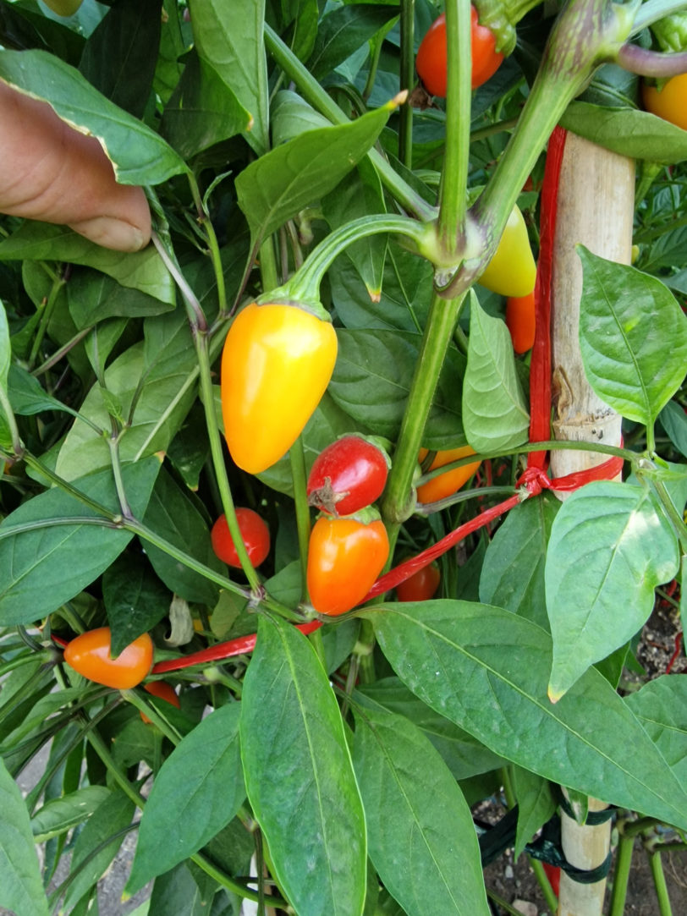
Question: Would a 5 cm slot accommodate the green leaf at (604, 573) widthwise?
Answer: Yes.

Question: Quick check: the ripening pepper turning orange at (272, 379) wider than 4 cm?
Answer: No.

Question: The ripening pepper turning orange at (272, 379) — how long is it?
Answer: Roughly 3.6 cm.

